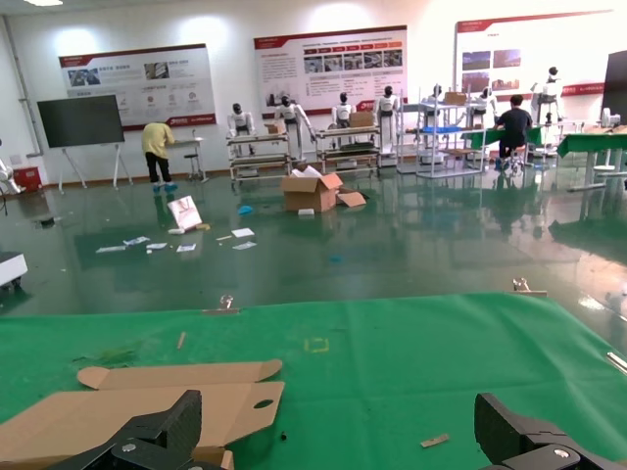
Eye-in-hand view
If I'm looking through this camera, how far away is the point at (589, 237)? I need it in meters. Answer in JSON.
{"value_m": 3.250}
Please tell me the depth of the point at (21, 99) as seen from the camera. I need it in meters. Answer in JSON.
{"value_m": 6.131}
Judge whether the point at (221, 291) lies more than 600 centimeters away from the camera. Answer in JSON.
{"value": false}
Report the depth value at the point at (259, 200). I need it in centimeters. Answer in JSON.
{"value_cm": 536.7}
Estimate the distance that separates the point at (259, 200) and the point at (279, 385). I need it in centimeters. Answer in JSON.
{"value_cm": 496.7}
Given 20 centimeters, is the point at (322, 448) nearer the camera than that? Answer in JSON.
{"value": false}
